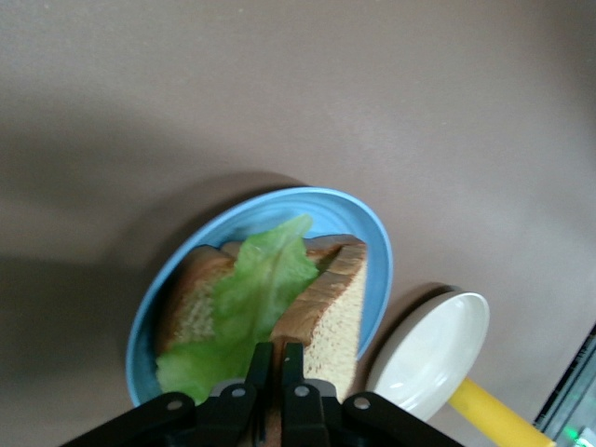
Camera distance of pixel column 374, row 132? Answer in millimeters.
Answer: 274 millimeters
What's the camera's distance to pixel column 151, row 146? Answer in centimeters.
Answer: 18.8 centimeters
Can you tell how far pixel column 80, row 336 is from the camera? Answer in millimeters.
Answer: 205 millimeters
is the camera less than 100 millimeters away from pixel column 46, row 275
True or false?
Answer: false
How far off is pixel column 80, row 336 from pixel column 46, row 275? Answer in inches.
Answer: 1.7 inches
